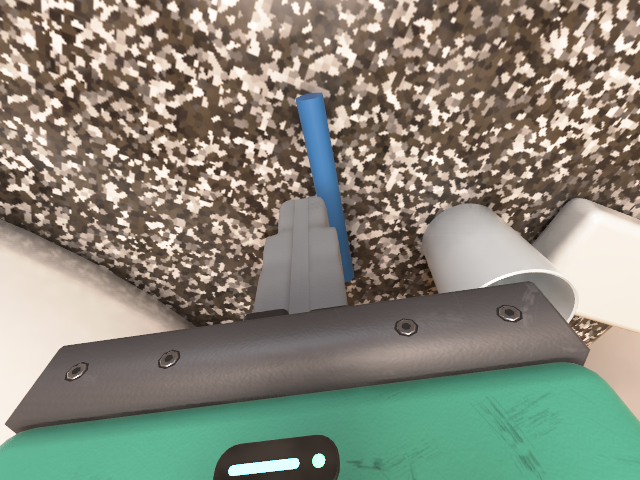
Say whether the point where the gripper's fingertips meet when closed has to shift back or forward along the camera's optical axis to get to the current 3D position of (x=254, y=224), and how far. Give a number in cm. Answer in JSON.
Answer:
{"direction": "forward", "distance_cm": 7.9}

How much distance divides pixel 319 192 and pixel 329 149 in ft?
0.091

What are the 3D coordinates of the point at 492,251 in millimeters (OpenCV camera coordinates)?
(93, 6, 188)

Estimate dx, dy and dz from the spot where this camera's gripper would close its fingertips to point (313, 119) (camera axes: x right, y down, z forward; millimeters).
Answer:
(3, -55, 26)

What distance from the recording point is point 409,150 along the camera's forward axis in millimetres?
217

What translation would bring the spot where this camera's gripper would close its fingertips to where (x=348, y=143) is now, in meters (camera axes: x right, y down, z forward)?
(0.024, -0.048, 0.049)

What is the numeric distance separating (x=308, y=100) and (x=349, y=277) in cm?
12.6

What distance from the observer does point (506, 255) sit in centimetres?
18.2

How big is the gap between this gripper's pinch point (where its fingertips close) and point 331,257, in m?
0.052

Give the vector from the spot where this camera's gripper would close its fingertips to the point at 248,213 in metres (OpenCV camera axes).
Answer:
(-0.042, -0.007, 0.074)

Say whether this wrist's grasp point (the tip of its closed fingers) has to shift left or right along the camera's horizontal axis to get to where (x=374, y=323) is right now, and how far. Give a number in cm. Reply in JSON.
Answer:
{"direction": "right", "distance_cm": 1.8}

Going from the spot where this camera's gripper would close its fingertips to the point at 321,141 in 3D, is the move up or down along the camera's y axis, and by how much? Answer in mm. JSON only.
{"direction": "up", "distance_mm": 45}

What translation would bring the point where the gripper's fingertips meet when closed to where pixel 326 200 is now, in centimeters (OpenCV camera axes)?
(1.1, -1.4, 5.4)

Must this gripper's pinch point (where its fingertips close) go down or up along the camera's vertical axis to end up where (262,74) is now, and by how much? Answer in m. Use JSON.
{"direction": "up", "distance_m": 0.080}

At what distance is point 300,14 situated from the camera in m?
0.176

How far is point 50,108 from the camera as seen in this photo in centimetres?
19.6

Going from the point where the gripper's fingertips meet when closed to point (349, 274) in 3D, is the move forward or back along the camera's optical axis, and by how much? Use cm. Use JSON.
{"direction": "forward", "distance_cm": 8.9}

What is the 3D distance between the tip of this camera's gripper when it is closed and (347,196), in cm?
7.6

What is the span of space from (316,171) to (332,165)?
10mm

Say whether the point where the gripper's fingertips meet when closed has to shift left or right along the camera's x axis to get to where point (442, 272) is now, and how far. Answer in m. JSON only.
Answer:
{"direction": "right", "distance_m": 0.081}
